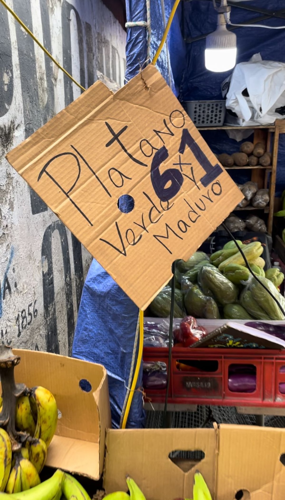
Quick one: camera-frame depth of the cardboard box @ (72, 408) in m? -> 1.55
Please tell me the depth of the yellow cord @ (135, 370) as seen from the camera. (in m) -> 1.56
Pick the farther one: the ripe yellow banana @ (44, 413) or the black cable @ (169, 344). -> black cable
